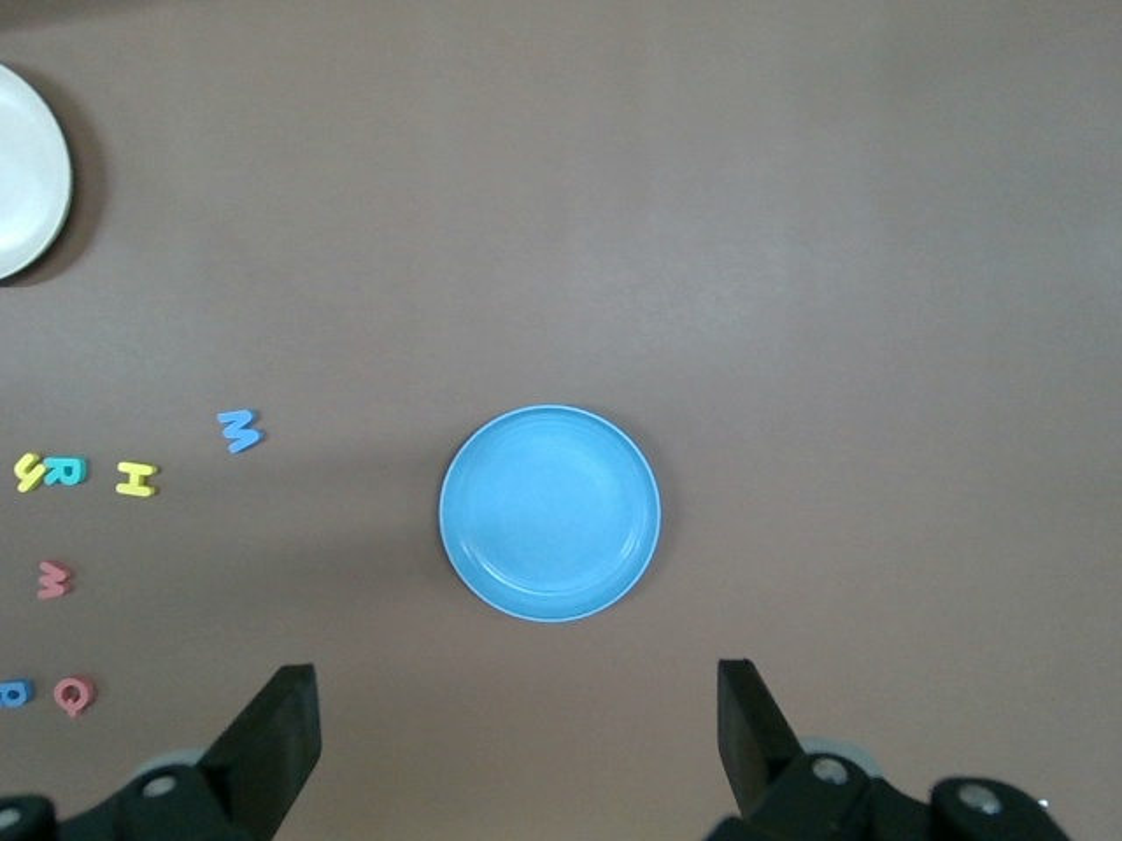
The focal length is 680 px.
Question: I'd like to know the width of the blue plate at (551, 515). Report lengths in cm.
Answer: Approximately 19.7cm.

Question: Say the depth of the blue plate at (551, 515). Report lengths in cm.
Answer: Approximately 62.8cm.

